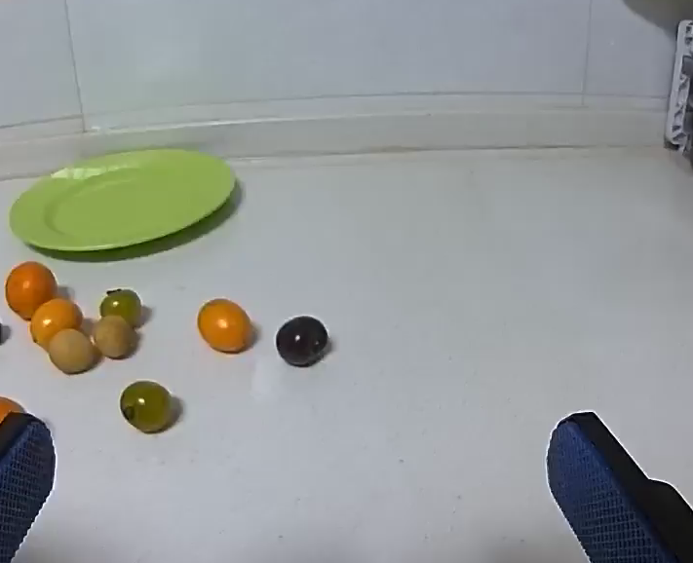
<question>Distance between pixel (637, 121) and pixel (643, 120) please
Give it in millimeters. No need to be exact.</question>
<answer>The Euclidean distance from pixel (637, 121) to pixel (643, 120) measures 9 mm.</answer>
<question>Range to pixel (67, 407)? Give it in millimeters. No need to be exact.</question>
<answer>In camera coordinates, pixel (67, 407) has a depth of 322 mm.</answer>
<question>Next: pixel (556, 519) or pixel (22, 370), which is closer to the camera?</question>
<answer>Of pixel (556, 519) and pixel (22, 370), the camera is closer to pixel (556, 519).</answer>
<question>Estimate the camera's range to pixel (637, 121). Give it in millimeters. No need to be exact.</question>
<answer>The distance from the camera to pixel (637, 121) is 671 mm.</answer>
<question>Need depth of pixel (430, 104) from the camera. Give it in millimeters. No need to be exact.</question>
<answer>In this image, the depth of pixel (430, 104) is roughly 650 mm.</answer>
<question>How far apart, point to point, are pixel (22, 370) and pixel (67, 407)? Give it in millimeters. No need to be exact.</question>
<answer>Taking depth into account, pixel (22, 370) and pixel (67, 407) are 55 mm apart.</answer>
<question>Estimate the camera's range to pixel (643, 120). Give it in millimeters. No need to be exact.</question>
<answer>Pixel (643, 120) lies at roughly 671 mm from the camera.</answer>
